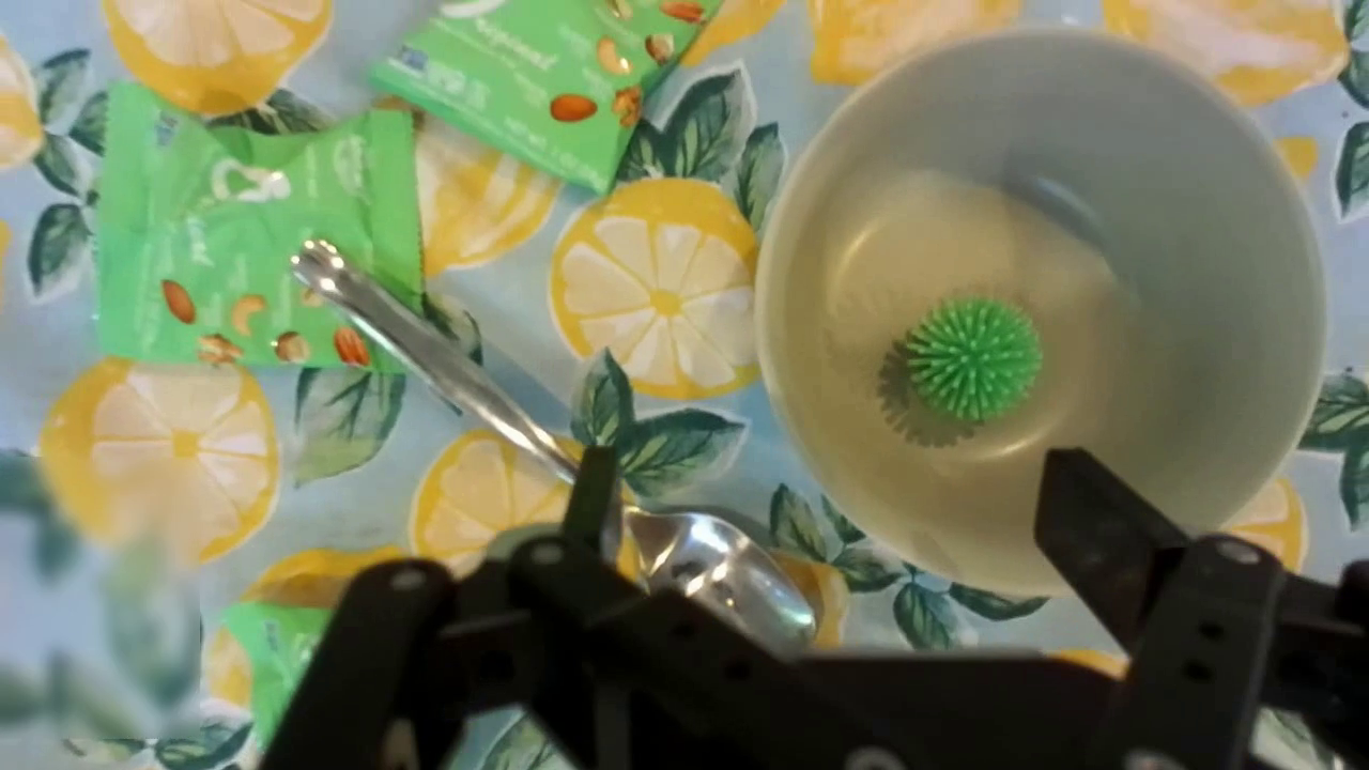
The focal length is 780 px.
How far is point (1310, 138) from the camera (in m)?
0.263
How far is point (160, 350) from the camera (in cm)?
25.7
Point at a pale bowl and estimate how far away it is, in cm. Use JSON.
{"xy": [1210, 309], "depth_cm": 22.9}
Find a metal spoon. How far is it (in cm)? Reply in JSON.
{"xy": [486, 404], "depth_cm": 25.9}
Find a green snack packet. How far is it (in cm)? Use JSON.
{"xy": [171, 247], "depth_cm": 24.3}
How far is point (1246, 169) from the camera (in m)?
0.210
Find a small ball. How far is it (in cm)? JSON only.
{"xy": [974, 358], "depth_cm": 23.8}
